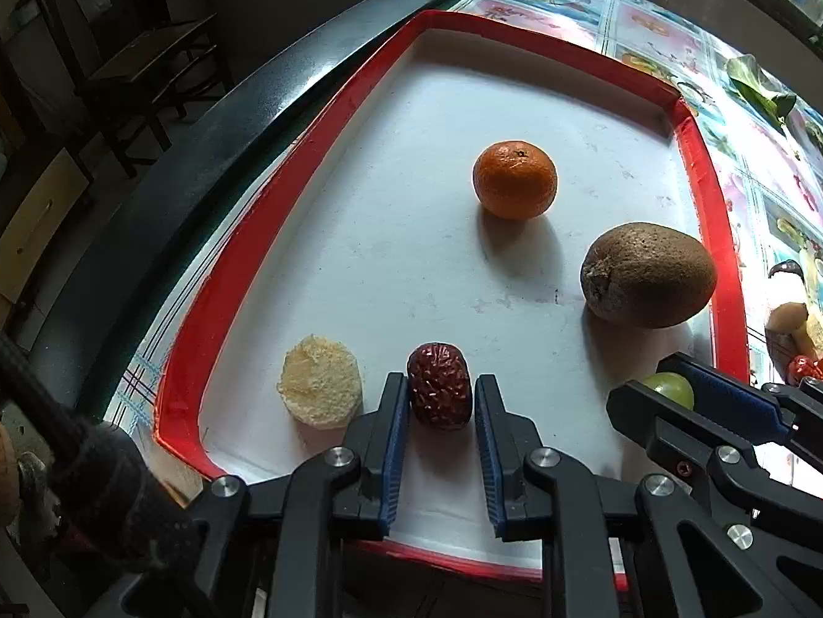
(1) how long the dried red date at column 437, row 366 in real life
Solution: 3 cm
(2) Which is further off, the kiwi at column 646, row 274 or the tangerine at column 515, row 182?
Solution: the tangerine
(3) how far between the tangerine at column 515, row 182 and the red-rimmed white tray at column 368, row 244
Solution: 6 cm
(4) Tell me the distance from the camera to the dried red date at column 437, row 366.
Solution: 11 cm
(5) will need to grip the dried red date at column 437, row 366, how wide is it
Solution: 2 cm
